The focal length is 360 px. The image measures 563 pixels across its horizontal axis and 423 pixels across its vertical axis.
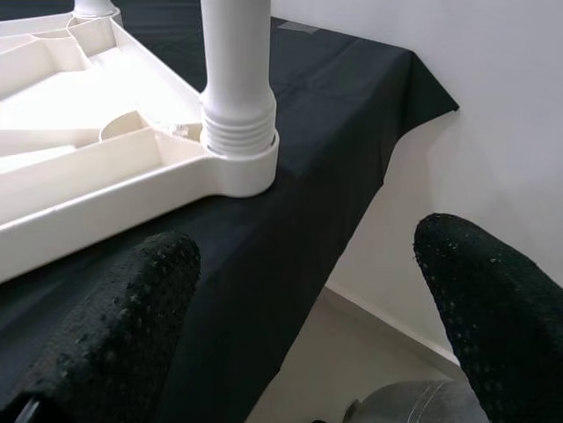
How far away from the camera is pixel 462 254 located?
0.080 meters

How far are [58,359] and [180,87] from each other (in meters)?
0.268

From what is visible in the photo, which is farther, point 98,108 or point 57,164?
point 98,108

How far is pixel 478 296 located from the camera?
2.96 inches

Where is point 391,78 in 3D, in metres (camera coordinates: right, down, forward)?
(0.132, -0.159, 0.432)

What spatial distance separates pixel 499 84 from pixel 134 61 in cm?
44.2

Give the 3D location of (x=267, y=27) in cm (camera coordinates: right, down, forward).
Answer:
(-0.8, -10.3, 20.2)

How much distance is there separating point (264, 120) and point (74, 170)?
0.127 meters

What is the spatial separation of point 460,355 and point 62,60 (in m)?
0.422

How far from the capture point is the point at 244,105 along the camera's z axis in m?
0.217

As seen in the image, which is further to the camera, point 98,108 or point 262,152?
point 98,108

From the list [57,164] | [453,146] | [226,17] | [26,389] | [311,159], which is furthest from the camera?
[453,146]

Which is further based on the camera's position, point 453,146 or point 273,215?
point 453,146

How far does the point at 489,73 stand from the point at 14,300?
0.535m

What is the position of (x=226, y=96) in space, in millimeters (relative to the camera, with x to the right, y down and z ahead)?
(-33, -67, 213)

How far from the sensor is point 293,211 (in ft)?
0.859

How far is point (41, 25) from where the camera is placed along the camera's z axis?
1.211 feet

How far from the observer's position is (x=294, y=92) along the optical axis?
0.376 metres

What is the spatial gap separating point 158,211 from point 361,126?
22.3 centimetres

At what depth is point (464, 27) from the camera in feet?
1.450

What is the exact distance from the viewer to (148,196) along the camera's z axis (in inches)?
8.59

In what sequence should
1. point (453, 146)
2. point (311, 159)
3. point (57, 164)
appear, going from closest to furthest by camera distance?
point (57, 164) → point (311, 159) → point (453, 146)

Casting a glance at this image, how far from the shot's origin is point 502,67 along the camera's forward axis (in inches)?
17.54
